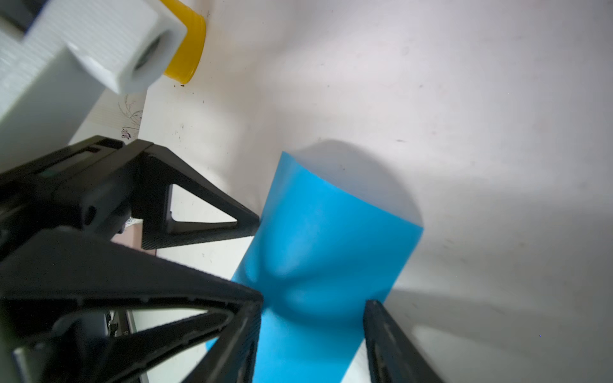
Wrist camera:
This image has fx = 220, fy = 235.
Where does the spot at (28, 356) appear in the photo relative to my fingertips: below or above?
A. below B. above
A.
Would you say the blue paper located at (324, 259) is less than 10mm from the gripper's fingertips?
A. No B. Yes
A.
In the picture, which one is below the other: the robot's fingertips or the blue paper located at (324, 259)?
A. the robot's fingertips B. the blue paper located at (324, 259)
A.
